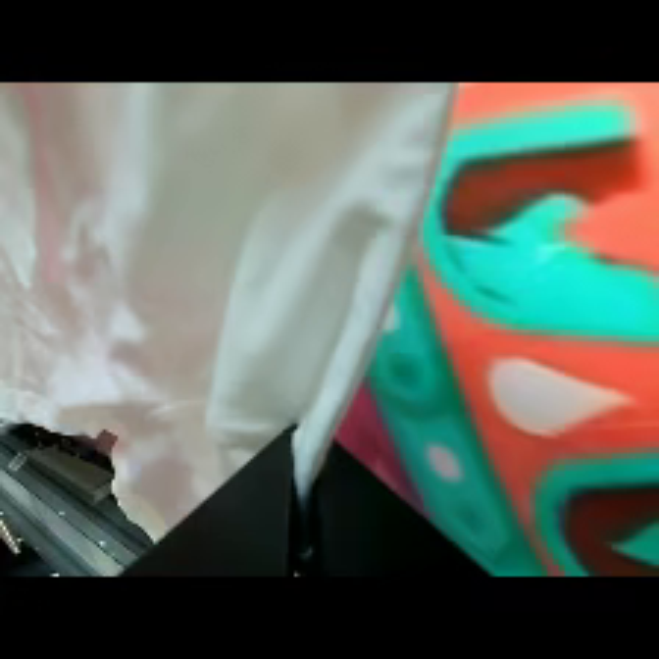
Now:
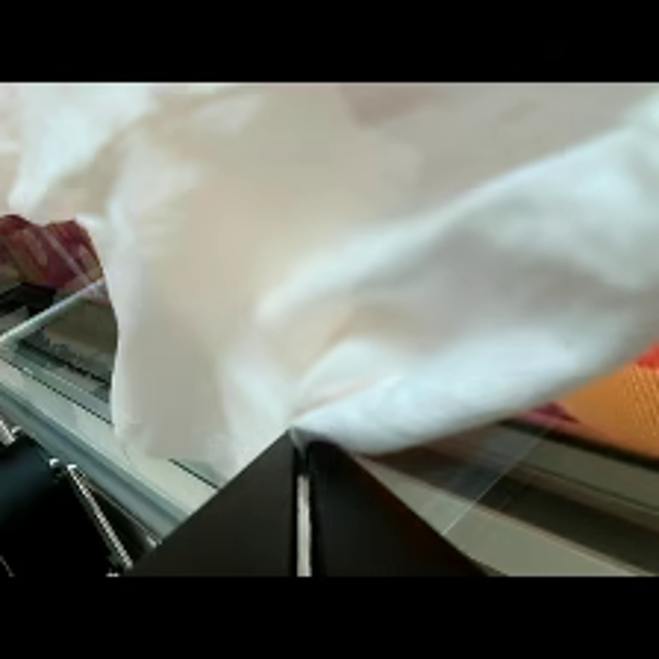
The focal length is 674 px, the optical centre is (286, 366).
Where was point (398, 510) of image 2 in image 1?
on the gripper
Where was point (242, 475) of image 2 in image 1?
on the gripper
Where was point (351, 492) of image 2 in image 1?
on the gripper
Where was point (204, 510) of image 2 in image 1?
on the gripper
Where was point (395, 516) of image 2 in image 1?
on the gripper
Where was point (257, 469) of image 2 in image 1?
on the gripper
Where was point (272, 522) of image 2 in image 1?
on the gripper
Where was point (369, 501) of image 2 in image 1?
on the gripper
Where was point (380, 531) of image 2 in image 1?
on the gripper
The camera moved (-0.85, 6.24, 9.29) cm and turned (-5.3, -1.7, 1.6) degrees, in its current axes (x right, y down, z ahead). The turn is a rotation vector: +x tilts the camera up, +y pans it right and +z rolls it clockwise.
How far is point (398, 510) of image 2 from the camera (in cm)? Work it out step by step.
In image 1: it moves with the camera, so can't triangulate
Estimated depth ≈ 12.0 cm
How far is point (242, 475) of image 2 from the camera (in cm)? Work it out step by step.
In image 1: it moves with the camera, so can't triangulate
Estimated depth ≈ 13.5 cm
